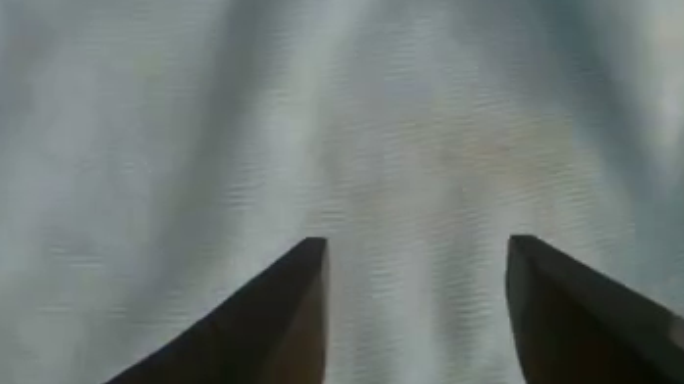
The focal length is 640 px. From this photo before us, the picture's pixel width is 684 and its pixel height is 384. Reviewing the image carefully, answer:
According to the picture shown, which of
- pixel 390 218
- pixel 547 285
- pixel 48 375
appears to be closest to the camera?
pixel 547 285

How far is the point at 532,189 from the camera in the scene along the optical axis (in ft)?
0.624

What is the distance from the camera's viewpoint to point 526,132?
191 mm

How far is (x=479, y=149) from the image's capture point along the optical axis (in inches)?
7.37

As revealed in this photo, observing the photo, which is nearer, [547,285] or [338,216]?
[547,285]

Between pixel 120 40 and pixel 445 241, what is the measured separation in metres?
0.105

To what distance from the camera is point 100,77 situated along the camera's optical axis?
165mm

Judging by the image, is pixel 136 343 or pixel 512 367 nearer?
pixel 136 343

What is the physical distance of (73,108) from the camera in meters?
0.164

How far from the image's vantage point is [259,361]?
0.065m

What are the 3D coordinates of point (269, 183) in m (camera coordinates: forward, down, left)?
(0.174, -0.003, 0.020)

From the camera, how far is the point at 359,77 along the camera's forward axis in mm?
180

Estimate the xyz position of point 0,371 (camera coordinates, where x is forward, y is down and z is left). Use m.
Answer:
(0.158, 0.043, 0.082)

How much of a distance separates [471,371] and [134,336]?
0.305 feet

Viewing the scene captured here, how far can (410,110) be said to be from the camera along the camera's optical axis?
0.601ft

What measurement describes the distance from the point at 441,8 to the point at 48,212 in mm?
122

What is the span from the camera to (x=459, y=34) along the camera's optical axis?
0.187 metres

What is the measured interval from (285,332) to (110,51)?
0.121 meters

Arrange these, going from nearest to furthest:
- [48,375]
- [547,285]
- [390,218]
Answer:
1. [547,285]
2. [48,375]
3. [390,218]

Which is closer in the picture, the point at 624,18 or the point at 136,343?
the point at 136,343

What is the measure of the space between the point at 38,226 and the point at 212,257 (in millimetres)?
44

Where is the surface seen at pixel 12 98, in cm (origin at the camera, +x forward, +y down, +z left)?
(16.1, -2.4, 8.3)

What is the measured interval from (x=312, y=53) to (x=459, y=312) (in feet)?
0.279
